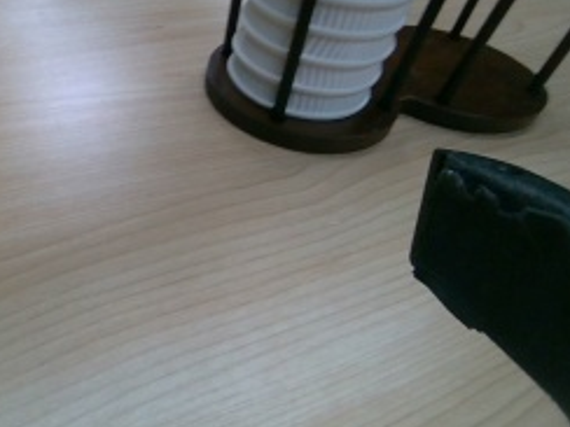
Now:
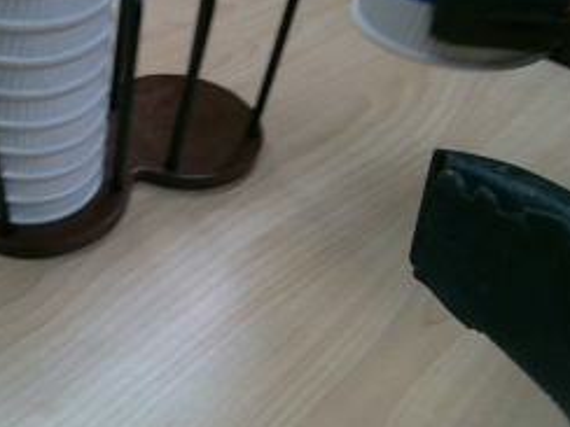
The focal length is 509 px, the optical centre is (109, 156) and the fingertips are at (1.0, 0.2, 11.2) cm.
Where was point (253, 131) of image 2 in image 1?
[536, 90]
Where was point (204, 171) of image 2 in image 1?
[479, 112]
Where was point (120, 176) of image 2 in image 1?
[391, 97]
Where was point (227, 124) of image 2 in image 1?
[507, 81]
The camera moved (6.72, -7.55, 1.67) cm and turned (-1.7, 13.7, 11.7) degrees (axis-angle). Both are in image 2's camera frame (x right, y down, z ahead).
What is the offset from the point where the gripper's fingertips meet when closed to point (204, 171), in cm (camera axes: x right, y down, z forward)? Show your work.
In image 1: (479, 112)
Lens distortion: small
With the camera's turn undone = (479, 112) rotated by (1.7, -13.7, -11.7) degrees = (304, 49)
Parallax in y = 49 − 171 = -122 px
Pixels from centre = 49 − 156 = -107 px
Depth = (focal length × move down − pixels from centre × move ahead) ÷ parallax = (509 × (-7.55) − (-107) × 1.67) ÷ (-122) = (-3842.95 − (-178.69)) ÷ (-122) = -3664.26 ÷ (-122) = 30.0 cm
Right of the camera = (x − centre x) × depth ÷ focal length = (204 − 109) × 30.0 ÷ 509 = 5.6 cm
Down from the camera = (y − centre y) × depth ÷ focal length = (171 − 156) × 30.0 ÷ 509 = 0.9 cm
From the fingertips = (right, down, depth) − fingertips = (5.6, 0.9, 30.0) − (1.0, 0.2, 11.2) = (4.6, 0.7, 18.8) cm
Would the fingertips close on that exact spot? no
